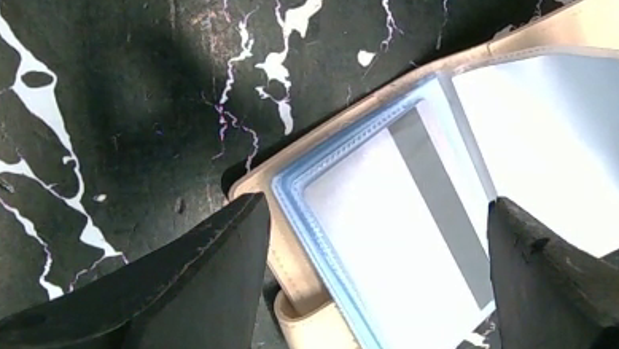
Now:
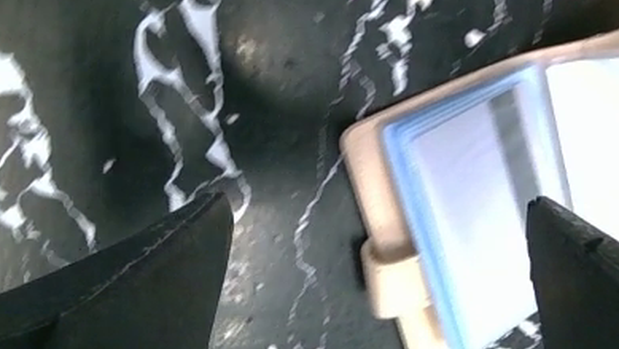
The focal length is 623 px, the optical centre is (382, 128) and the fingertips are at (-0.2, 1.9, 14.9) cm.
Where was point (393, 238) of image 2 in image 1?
[307, 286]
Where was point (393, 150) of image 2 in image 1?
[290, 198]
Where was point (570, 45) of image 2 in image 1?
[473, 49]
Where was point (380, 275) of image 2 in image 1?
[295, 329]
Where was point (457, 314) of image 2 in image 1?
out of view
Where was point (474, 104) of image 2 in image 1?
[374, 132]
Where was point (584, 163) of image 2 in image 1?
[508, 169]
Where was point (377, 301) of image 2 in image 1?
out of view
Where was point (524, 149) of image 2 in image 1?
[437, 167]
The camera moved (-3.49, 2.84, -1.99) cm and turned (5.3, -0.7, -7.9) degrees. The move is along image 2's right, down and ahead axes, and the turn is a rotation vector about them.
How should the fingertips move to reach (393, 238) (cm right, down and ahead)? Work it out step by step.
Match in image 1: (307, 286)
Lens distortion: small
Without the rotation = (307, 286) rotated by (-5.3, 0.7, 7.9) degrees = (287, 337)
Disparity in x = 287 - 393 = -106 px
Pixels from centre = 287 - 382 = -95 px
Depth = (focal length * move right - pixels from centre * move ahead) / disparity = (623 * (-3.49) - (-95) * (-1.99)) / (-106) = (-2174.27 - 189.05) / (-106) = -2363.32 / (-106) = 22.3 cm
Right of the camera = (x - centre x) * depth / focal length = (393 - 382) * 22.3 / 623 = 0.4 cm
Down from the camera = (y - centre y) * depth / focal length = (238 - 128) * 22.3 / 623 = 3.9 cm
From the fingertips = (right, down, depth) - fingertips = (0.4, 3.9, 22.3) - (-0.2, 1.9, 14.9) = (0.6, 2.0, 7.4) cm
Between the fingers? no
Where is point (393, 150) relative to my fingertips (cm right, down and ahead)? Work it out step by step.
Match in image 1: (290, 198)
Lens distortion: small
Without the rotation = (290, 198) rotated by (-5.3, 0.7, 7.9) degrees = (284, 244)
Disparity in x = 284 - 393 = -109 px
Pixels from centre = 284 - 382 = -98 px
Depth = (focal length * move right - pixels from centre * move ahead) / disparity = (623 * (-3.49) - (-98) * (-1.99)) / (-109) = (-2174.27 - 195.02) / (-109) = -2369.29 / (-109) = 21.7 cm
Right of the camera = (x - centre x) * depth / focal length = (393 - 382) * 21.7 / 623 = 0.4 cm
Down from the camera = (y - centre y) * depth / focal length = (150 - 128) * 21.7 / 623 = 0.8 cm
From the fingertips = (right, down, depth) - fingertips = (0.4, 0.8, 21.7) - (-0.2, 1.9, 14.9) = (0.6, -1.1, 6.8) cm
Between the fingers? no
